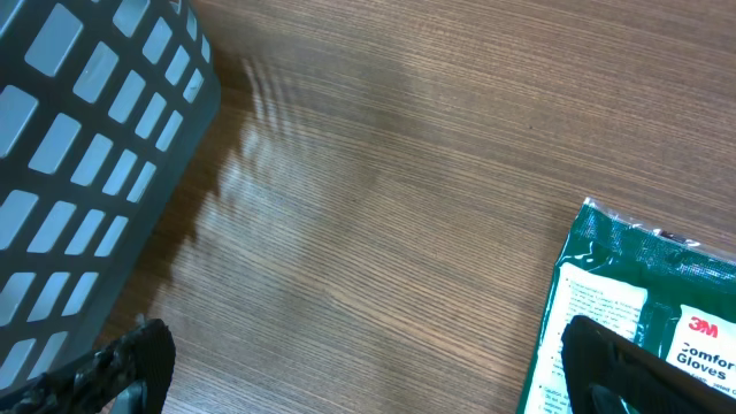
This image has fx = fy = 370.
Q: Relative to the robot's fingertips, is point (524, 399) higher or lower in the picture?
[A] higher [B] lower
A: B
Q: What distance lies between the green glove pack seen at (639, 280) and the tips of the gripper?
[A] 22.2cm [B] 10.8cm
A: A
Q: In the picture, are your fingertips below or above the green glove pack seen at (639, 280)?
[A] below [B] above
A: A
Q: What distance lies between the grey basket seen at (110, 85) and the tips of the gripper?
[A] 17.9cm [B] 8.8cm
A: A
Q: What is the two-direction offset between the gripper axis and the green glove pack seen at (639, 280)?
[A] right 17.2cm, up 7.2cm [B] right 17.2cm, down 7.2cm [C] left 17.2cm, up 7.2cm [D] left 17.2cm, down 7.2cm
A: B
